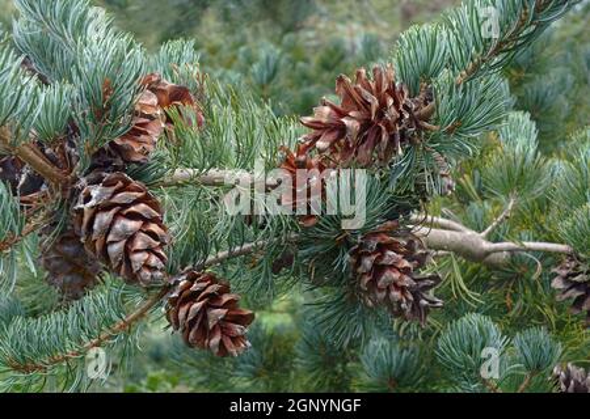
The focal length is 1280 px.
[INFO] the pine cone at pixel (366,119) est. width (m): 0.051
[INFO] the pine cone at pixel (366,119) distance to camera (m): 0.680
